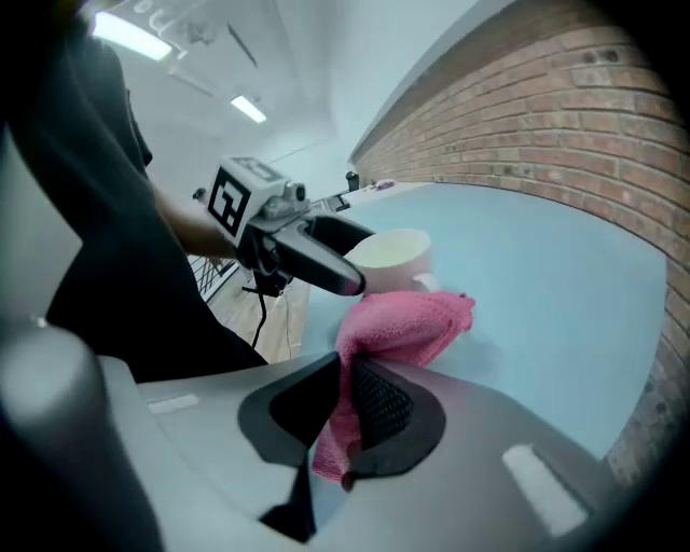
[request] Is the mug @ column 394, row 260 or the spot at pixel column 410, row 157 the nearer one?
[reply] the mug @ column 394, row 260
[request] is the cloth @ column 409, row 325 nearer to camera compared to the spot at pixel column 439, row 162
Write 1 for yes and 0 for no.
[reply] 1
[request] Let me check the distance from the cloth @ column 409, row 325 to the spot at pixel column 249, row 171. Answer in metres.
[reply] around 0.180 metres
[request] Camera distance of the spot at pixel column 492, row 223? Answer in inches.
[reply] around 12.1 inches
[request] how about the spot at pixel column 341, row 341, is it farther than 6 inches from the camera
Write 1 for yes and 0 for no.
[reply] 0
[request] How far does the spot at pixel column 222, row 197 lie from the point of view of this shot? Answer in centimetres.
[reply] around 12.3 centimetres
